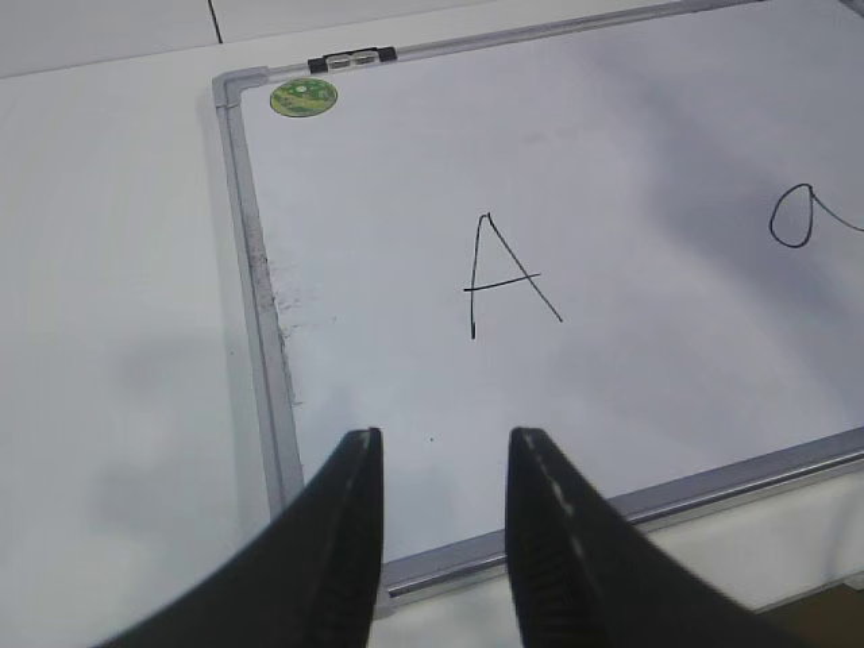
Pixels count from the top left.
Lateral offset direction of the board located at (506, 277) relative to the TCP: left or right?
Right.
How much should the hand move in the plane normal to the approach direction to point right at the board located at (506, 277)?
Right: 1.7 in / down: 2.5 in.
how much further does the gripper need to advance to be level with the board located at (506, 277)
11.6 in.
